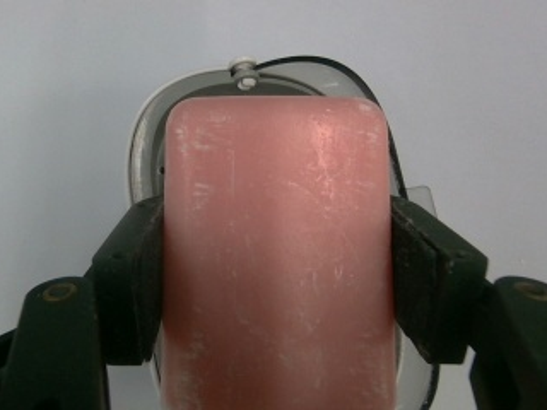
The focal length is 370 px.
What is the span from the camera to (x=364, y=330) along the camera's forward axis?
0.274ft

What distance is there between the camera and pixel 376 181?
0.287 feet

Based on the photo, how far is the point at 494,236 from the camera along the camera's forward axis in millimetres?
174

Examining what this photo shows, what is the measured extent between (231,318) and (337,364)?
0.083ft

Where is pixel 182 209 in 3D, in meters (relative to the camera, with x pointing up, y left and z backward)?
(-0.001, 0.021, -0.083)

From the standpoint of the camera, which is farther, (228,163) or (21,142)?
(21,142)

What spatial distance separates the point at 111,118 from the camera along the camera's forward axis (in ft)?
0.538

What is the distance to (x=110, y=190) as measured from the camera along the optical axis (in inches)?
6.24

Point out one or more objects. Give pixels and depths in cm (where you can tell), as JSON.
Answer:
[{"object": "soap bar", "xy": [277, 257], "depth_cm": 8.1}, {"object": "soap dish", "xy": [146, 146]}]

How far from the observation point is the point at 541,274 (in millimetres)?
173

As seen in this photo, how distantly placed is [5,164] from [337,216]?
0.501ft

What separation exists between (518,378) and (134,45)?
0.602 feet

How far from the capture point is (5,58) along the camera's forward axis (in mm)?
163

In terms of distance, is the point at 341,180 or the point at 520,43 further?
the point at 520,43

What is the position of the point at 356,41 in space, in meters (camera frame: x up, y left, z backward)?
(0.079, -0.040, -0.183)

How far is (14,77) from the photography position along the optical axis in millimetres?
162

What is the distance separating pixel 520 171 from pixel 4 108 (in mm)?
240
